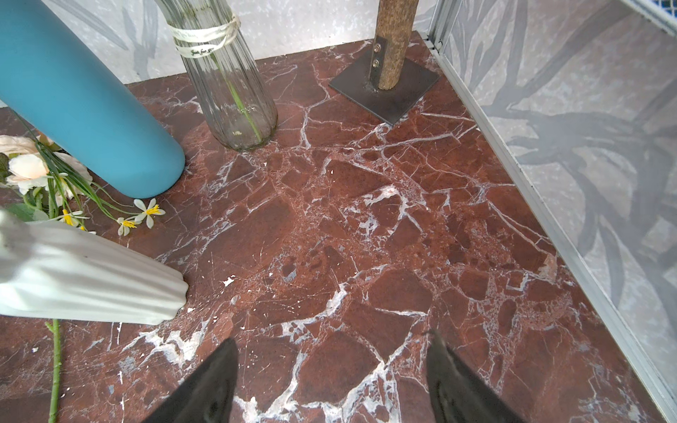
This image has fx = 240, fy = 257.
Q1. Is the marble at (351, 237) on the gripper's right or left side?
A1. right

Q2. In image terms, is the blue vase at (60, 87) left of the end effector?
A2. yes

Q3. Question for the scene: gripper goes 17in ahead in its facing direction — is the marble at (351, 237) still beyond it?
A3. no

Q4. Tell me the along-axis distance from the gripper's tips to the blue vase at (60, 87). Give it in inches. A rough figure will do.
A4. about 7in

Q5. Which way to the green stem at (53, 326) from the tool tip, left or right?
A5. left

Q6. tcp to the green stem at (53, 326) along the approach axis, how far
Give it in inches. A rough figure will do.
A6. about 5in

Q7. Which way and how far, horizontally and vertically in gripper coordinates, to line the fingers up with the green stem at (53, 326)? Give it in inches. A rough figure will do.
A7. 13in to the left, then 6in down

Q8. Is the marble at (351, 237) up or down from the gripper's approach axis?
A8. down

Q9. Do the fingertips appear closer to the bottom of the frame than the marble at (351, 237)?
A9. yes

